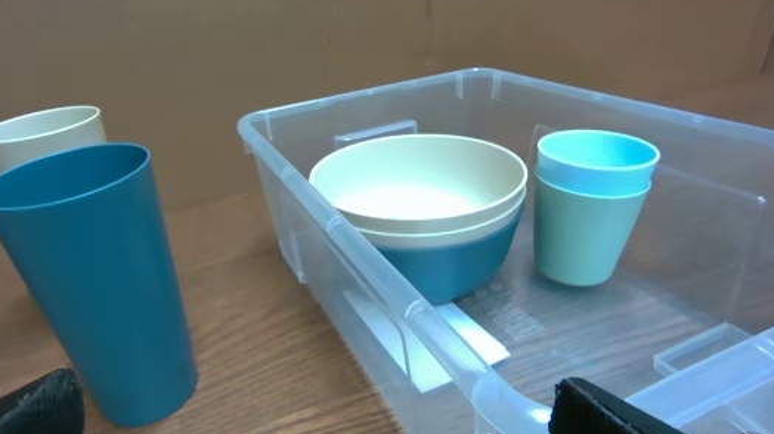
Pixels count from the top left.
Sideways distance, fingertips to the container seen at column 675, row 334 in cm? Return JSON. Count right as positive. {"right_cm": 24.5}
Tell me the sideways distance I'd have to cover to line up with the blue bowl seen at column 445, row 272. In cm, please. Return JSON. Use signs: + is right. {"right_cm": 8.8}
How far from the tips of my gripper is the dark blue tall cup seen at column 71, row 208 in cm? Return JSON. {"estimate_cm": 18.4}
